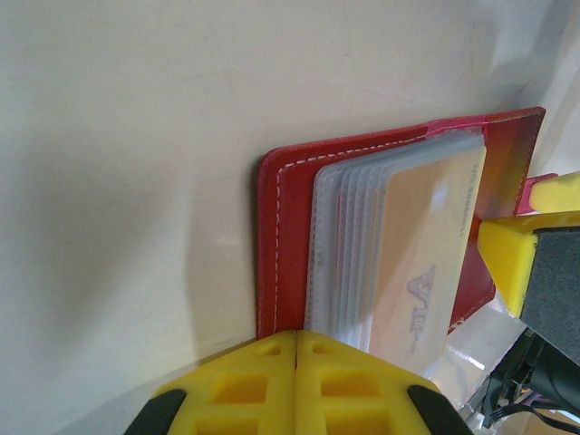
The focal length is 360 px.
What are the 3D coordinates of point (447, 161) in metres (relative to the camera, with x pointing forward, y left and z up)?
(0.094, -0.042, 0.015)

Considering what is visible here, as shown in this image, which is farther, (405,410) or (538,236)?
(538,236)

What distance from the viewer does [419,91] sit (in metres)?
0.100

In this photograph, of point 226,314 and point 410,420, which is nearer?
point 410,420

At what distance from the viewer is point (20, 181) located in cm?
4.5

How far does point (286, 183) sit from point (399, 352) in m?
0.075

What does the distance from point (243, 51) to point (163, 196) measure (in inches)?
1.10

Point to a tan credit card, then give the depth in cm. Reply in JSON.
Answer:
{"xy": [426, 227], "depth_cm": 9.8}

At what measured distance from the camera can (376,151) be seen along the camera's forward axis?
3.36 inches

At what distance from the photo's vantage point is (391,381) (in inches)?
2.59

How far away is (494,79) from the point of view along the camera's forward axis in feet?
0.431

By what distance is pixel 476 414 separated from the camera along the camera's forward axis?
0.317 m

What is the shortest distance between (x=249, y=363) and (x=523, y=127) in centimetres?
15.0

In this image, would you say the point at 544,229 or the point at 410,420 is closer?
the point at 410,420

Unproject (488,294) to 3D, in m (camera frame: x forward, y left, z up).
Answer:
(0.196, -0.109, -0.043)

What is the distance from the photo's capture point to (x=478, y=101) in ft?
0.418

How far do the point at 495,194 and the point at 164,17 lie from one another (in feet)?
0.499

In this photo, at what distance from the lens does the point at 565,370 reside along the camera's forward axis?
1.130 ft
